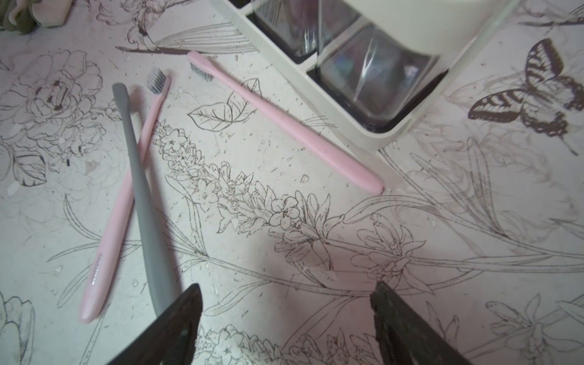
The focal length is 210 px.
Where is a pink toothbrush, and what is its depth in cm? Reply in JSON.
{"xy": [335, 157], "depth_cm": 14.9}
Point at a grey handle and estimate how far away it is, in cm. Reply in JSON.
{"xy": [163, 285], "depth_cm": 13.6}
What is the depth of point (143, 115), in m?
0.181
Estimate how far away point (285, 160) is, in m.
0.155
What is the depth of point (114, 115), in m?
0.184
